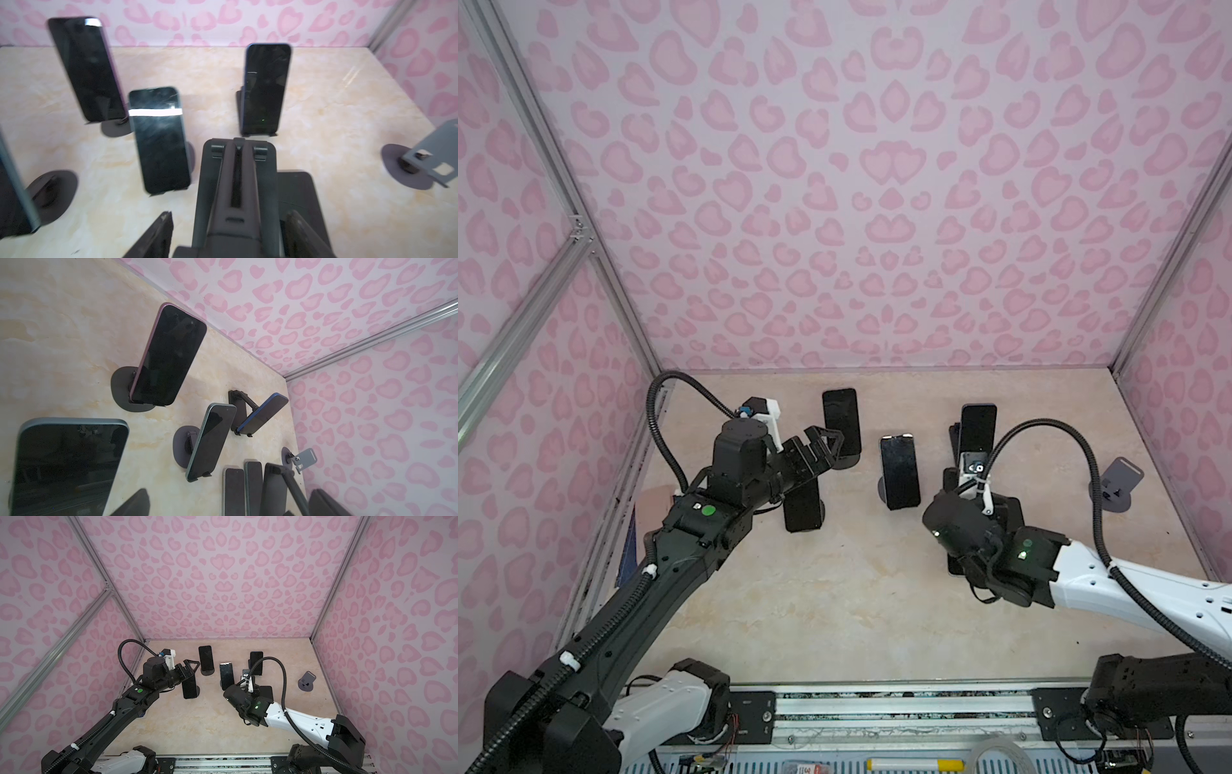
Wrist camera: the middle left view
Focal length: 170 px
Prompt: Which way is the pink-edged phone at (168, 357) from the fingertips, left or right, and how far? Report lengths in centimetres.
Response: Probably 8.4 centimetres to the left.

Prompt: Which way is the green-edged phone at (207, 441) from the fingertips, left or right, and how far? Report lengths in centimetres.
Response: Probably 3.5 centimetres to the left.

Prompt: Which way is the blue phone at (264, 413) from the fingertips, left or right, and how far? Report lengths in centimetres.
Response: Probably 9.4 centimetres to the right.

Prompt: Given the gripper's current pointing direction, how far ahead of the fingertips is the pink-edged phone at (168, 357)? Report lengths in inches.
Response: 7.3 inches more.

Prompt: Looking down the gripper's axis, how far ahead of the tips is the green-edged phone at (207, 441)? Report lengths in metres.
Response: Roughly 0.185 metres ahead of the tips.

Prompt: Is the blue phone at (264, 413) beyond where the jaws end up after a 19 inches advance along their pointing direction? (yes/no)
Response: no

